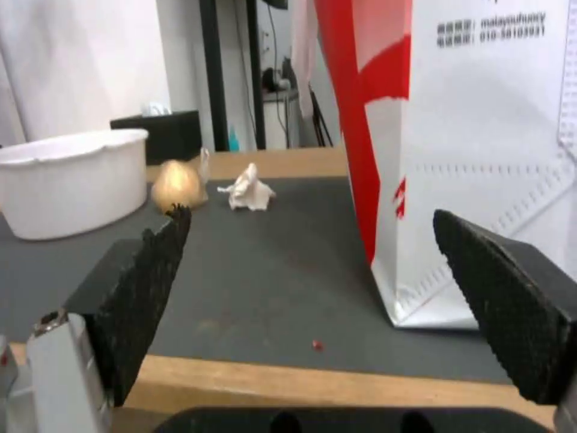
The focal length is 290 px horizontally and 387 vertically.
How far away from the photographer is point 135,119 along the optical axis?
0.767 meters

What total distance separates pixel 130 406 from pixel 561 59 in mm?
344

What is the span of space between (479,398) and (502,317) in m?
0.133

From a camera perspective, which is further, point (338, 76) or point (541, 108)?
point (338, 76)

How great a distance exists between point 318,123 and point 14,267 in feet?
8.902

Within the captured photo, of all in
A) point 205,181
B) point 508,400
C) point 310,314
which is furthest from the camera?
point 205,181

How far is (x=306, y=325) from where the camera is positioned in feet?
0.823

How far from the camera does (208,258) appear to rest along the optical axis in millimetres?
353

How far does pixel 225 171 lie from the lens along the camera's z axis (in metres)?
0.689

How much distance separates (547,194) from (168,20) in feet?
3.129

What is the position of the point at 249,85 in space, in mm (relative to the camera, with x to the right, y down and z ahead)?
(-217, -517, 1577)

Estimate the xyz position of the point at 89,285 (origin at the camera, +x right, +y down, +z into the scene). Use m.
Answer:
(-0.054, 0.015, 0.078)

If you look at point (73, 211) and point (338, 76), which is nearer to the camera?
point (338, 76)

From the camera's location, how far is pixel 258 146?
1.569 m

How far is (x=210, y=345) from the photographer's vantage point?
0.240 metres

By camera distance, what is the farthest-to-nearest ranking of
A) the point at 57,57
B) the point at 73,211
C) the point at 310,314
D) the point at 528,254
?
the point at 57,57
the point at 73,211
the point at 310,314
the point at 528,254

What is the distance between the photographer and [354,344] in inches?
9.09

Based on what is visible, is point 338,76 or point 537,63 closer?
point 537,63

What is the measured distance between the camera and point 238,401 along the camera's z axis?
20.4 cm

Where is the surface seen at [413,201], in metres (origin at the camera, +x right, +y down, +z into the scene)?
(0.094, -0.007, 0.224)

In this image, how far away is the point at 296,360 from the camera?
223 millimetres

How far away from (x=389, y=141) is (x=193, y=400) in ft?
0.675

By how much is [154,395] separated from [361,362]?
0.512 feet
